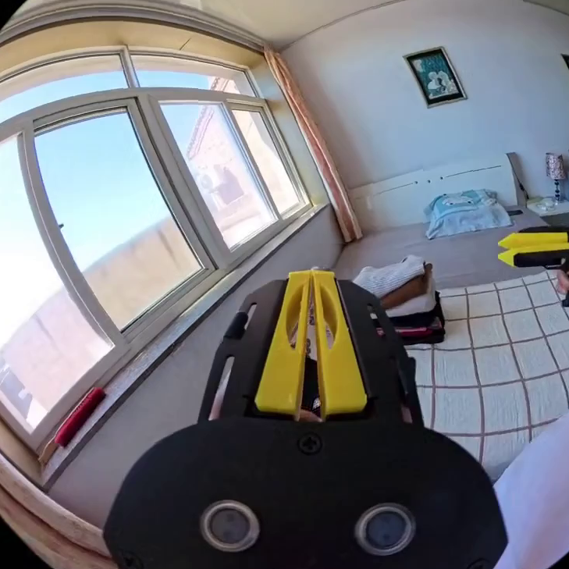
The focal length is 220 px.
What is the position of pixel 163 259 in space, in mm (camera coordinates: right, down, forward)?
(-782, -153, 1292)

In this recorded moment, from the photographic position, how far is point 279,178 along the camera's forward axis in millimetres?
2480

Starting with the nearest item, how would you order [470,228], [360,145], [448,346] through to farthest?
1. [448,346]
2. [470,228]
3. [360,145]

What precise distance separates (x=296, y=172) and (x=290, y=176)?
97 millimetres

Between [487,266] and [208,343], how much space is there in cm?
205.7

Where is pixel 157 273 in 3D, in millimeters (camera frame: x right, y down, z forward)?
(-802, -61, 1254)

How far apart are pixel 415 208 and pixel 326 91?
201.5 centimetres

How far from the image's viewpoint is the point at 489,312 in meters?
0.958

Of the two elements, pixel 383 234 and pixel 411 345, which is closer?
pixel 411 345

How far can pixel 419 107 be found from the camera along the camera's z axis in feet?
5.999

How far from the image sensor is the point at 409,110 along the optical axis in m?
1.914

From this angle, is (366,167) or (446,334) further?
(366,167)

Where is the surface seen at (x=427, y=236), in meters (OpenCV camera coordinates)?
(1.593, -0.524, 2.084)

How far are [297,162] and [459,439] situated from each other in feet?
9.935

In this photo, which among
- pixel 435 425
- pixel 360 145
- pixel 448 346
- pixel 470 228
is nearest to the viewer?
pixel 435 425

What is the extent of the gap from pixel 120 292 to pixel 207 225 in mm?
740

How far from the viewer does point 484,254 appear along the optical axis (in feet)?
4.564

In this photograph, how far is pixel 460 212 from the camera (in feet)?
6.010

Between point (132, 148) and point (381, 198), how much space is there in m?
2.860

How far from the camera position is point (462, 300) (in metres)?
1.159

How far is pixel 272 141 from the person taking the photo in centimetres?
243.5

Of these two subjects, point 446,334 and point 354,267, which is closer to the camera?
point 446,334

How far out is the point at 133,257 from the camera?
3.742 feet
